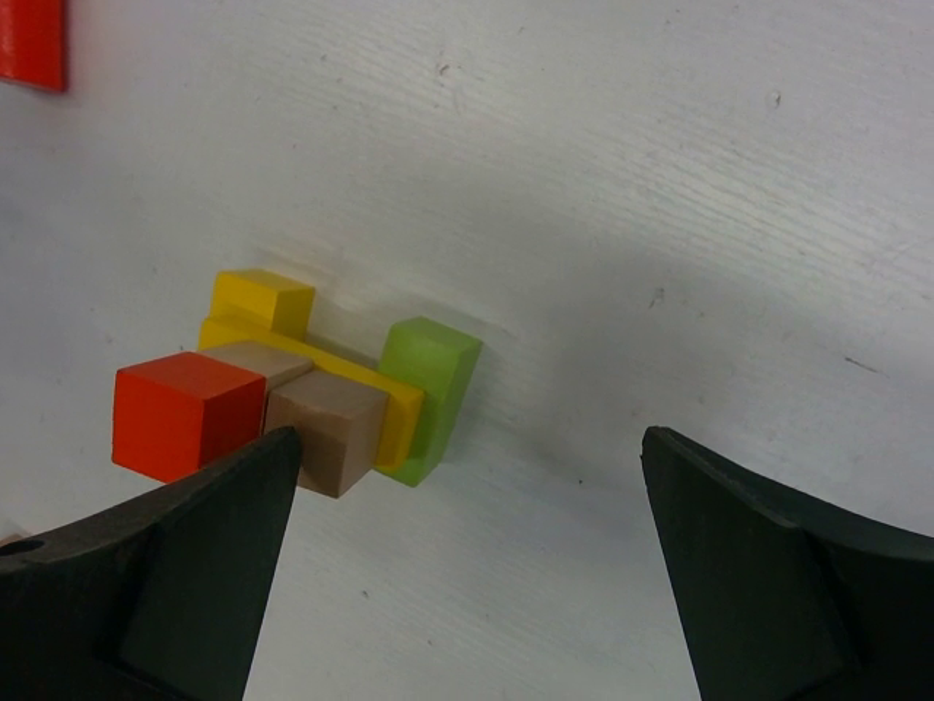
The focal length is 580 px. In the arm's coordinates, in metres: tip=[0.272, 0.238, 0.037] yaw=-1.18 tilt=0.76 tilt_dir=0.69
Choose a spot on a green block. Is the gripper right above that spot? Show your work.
Green block: at (429, 357)
Going straight down, the gripper lands at: (514, 390)
Offset right in the image ~ -0.021 m
Offset up in the image ~ 0.014 m
Image right, in the arm's axes = (cos(yaw), sin(yaw)) = (cos(-1.18), sin(-1.18)) = (0.381, -0.925)
Image up, in the arm's axes = (-sin(yaw), cos(yaw)) = (0.925, 0.381)
Move = offset right * image right + offset up * image up = -0.021 * (0.381, -0.925) + 0.014 * (0.925, 0.381) = (0.005, 0.025) m
Target = tip + move = (0.272, 0.238) + (0.005, 0.025) = (0.277, 0.263) m
Distance to move = sqrt(0.005**2 + 0.025**2) = 0.025 m
Lined up (within 0.02 m)? 0.025 >= 0.02, so no
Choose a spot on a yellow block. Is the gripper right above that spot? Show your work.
Yellow block: at (270, 300)
Going straight down, the gripper lands at: (514, 390)
Offset right in the image ~ -0.076 m
Offset up in the image ~ 0.031 m
Image right, in the arm's axes = (cos(yaw), sin(yaw)) = (cos(-1.18), sin(-1.18)) = (0.381, -0.925)
Image up, in the arm's axes = (-sin(yaw), cos(yaw)) = (0.925, 0.381)
Move = offset right * image right + offset up * image up = -0.076 * (0.381, -0.925) + 0.031 * (0.925, 0.381) = (0.000, 0.082) m
Target = tip + move = (0.272, 0.238) + (0.000, 0.082) = (0.272, 0.320) m
Distance to move = sqrt(0.000**2 + 0.082**2) = 0.082 m
Lined up (within 0.02 m)? 0.082 >= 0.02, so no
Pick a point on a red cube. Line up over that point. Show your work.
Red cube: at (186, 408)
Going straight down, the gripper lands at: (514, 390)
Offset right in the image ~ -0.058 m
Offset up in the image ~ 0.010 m, after correcting for the viewing angle (in raw pixels, the point is below the landing spot)
Image right, in the arm's axes = (cos(yaw), sin(yaw)) = (cos(-1.18), sin(-1.18)) = (0.381, -0.925)
Image up, in the arm's axes = (-sin(yaw), cos(yaw)) = (0.925, 0.381)
Move = offset right * image right + offset up * image up = -0.058 * (0.381, -0.925) + 0.010 * (0.925, 0.381) = (-0.013, 0.057) m
Target = tip + move = (0.272, 0.238) + (-0.013, 0.057) = (0.259, 0.295) m
Distance to move = sqrt((-0.013)**2 + 0.057**2) = 0.058 m
Lined up to begin with (within 0.02 m)? 0.058 >= 0.02, so no
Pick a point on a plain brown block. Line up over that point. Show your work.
Plain brown block: at (336, 412)
Going straight down, the gripper lands at: (514, 390)
Offset right in the image ~ -0.034 m
Offset up in the image ~ 0.004 m
Image right, in the arm's axes = (cos(yaw), sin(yaw)) = (cos(-1.18), sin(-1.18)) = (0.381, -0.925)
Image up, in the arm's axes = (-sin(yaw), cos(yaw)) = (0.925, 0.381)
Move = offset right * image right + offset up * image up = -0.034 * (0.381, -0.925) + 0.004 * (0.925, 0.381) = (-0.009, 0.033) m
Target = tip + move = (0.272, 0.238) + (-0.009, 0.033) = (0.263, 0.271) m
Distance to move = sqrt((-0.009)**2 + 0.033**2) = 0.034 m
Lined up to begin with (within 0.02 m)? 0.034 >= 0.02, so no
